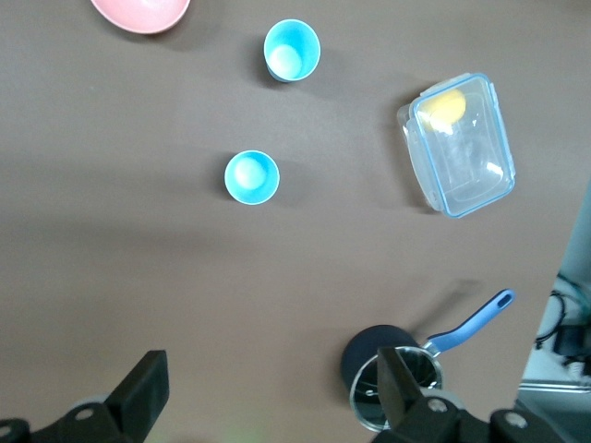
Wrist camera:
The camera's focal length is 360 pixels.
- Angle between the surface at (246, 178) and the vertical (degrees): 84
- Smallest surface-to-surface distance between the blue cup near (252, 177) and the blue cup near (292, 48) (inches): 4.0
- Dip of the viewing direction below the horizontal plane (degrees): 75
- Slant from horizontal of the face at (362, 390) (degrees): 12
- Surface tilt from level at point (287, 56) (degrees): 9
